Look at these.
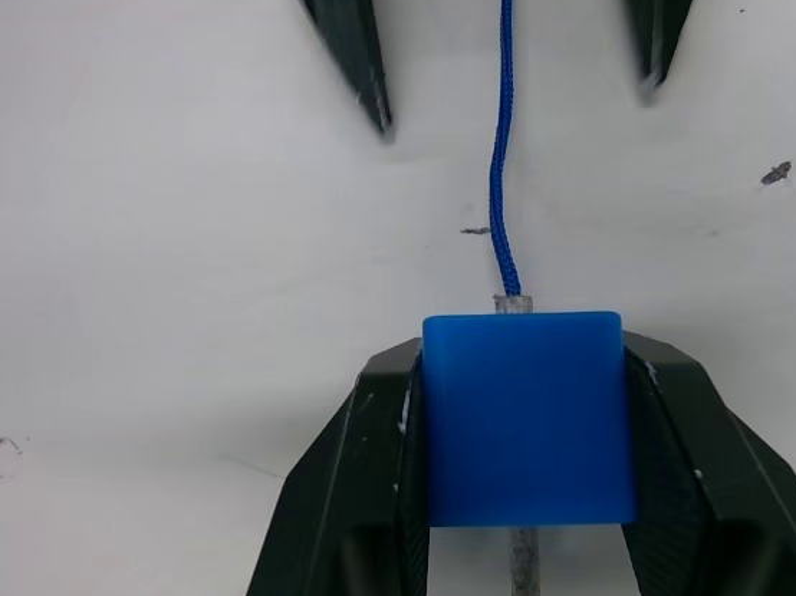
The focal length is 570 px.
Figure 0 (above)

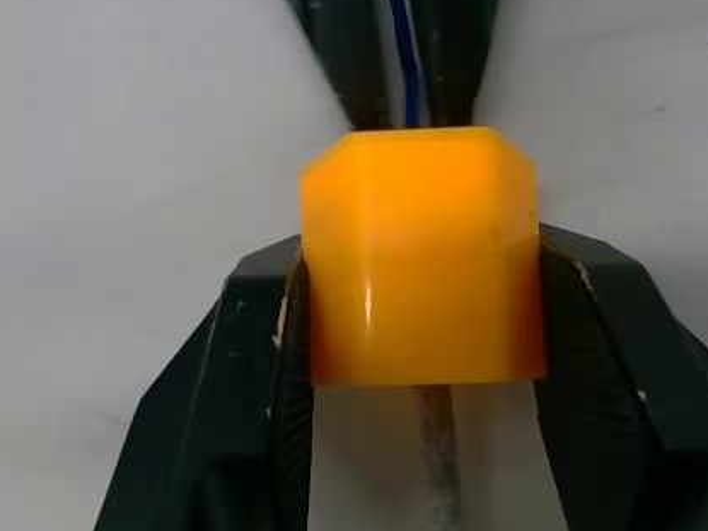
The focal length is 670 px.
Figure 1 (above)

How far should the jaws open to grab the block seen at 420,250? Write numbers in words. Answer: One inch.
